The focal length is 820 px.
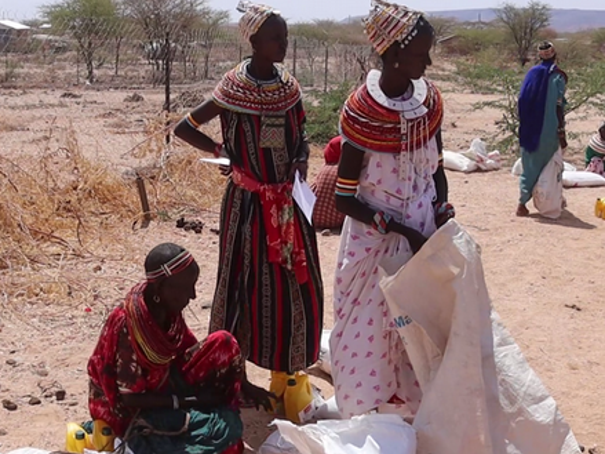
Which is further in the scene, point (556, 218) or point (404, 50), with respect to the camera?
point (556, 218)

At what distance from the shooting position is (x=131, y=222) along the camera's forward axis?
23.0 ft

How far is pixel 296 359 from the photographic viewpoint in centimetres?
355

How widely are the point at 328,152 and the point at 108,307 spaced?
2.48 m

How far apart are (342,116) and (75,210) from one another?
163 inches

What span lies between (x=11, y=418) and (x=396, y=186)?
1980mm

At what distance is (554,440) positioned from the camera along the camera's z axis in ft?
9.26

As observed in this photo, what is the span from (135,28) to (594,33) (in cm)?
3669

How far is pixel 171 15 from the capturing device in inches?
1010

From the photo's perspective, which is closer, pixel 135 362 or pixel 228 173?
pixel 135 362

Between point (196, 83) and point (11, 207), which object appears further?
point (196, 83)

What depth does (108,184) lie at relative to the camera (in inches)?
291

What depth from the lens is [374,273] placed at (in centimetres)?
315

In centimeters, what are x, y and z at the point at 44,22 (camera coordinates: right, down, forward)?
(-1133, -898, 3551)

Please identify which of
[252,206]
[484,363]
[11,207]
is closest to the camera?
[484,363]

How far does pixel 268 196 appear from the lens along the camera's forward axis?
3.43 metres

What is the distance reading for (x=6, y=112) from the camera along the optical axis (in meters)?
15.2

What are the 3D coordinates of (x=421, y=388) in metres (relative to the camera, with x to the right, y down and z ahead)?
(0.44, 0.60, 3.09)

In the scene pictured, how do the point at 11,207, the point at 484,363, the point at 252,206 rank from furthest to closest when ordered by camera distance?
the point at 11,207
the point at 252,206
the point at 484,363

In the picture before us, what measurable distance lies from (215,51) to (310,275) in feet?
66.2

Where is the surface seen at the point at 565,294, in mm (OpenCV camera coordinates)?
(1808, 466, 5814)

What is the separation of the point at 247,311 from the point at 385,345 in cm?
68

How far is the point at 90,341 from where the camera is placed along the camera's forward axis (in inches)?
177
